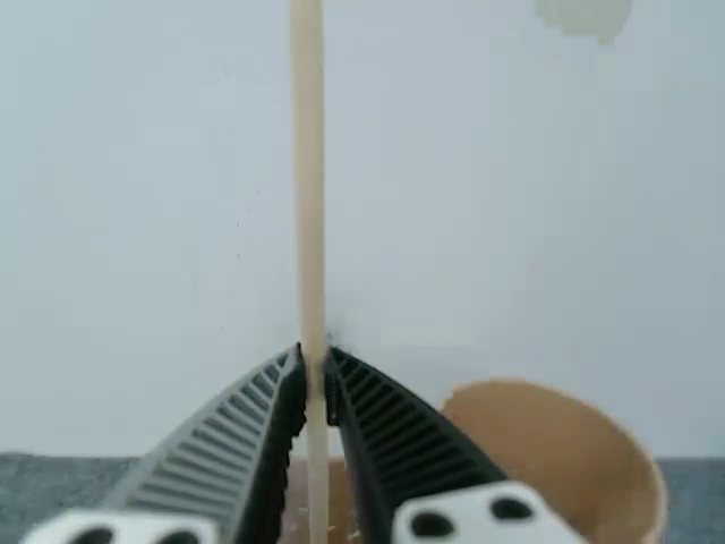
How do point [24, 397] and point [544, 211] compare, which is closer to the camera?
point [544, 211]
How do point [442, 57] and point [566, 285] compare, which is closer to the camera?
point [442, 57]
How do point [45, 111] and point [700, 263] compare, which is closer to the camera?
point [45, 111]
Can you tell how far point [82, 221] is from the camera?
30.6 centimetres
